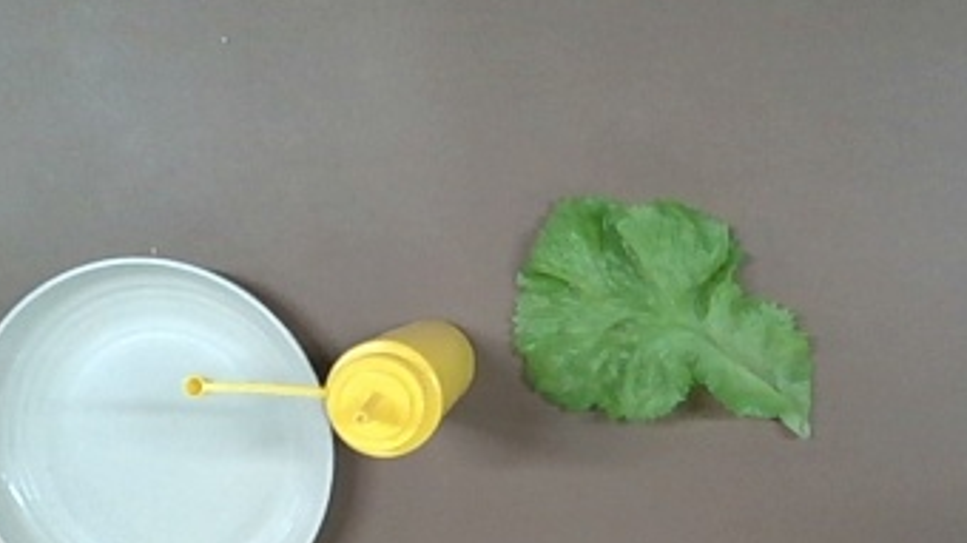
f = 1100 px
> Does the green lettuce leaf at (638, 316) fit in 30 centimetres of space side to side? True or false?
True
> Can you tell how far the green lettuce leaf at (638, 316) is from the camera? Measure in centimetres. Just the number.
55.8
